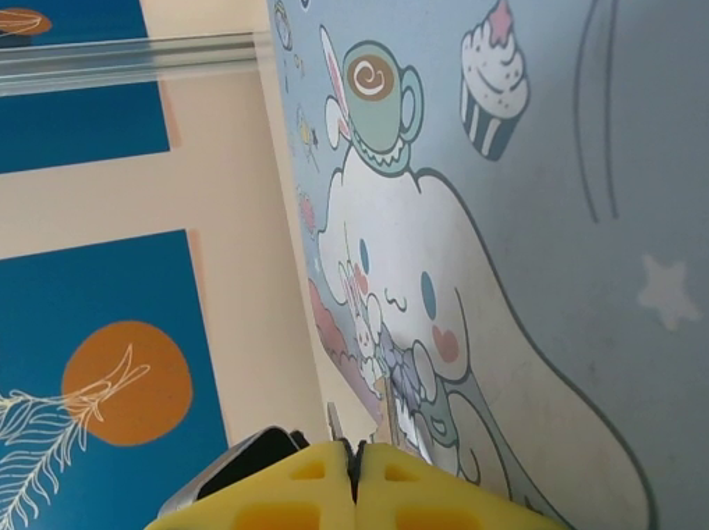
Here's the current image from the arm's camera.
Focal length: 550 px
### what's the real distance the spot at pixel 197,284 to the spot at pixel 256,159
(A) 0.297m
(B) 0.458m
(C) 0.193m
C

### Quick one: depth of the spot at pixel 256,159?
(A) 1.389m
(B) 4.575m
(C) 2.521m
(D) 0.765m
D

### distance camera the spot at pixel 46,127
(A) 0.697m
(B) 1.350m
A

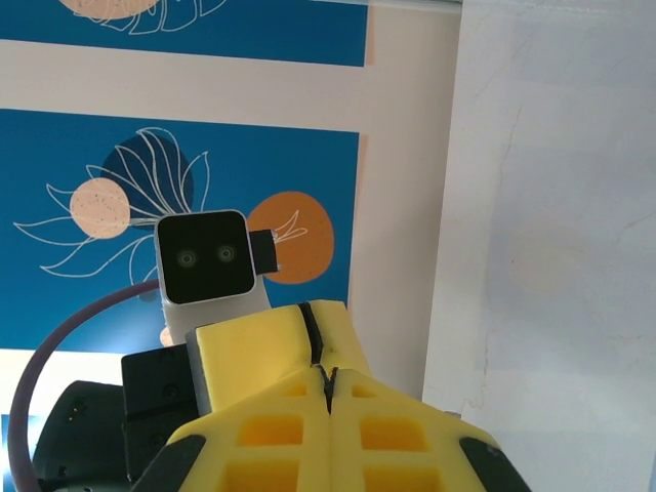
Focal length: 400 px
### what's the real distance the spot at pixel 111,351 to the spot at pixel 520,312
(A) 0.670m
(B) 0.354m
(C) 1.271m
A

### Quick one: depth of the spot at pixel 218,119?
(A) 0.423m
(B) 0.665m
B

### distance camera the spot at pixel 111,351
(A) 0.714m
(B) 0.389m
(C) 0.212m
A

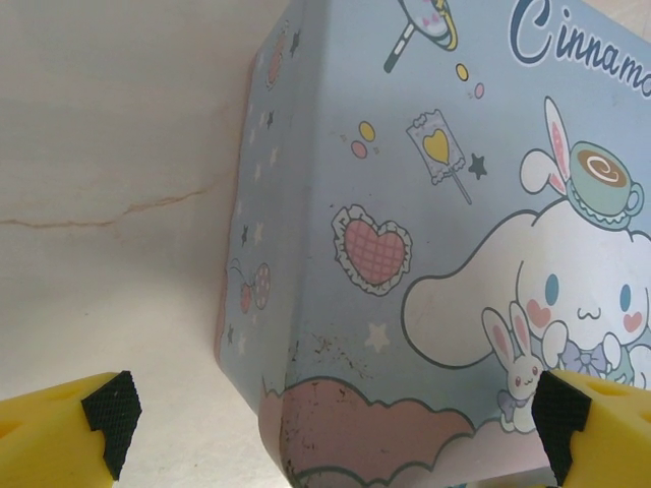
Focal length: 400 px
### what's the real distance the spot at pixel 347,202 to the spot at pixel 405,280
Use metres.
0.020m.

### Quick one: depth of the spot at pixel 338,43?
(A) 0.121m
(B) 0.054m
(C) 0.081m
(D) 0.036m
C

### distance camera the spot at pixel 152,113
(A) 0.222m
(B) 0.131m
B

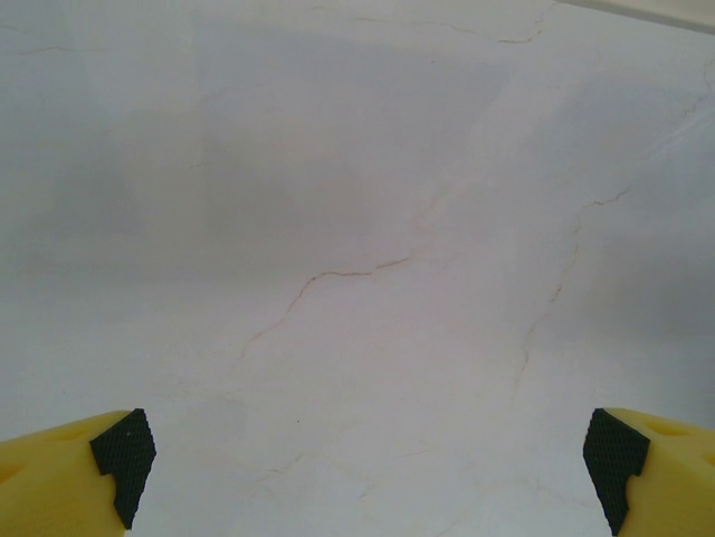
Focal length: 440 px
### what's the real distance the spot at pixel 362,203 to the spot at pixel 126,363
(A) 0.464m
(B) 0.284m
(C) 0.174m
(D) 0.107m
C

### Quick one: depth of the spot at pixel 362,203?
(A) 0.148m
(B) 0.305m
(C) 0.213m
B

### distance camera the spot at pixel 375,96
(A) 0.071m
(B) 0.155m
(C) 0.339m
C

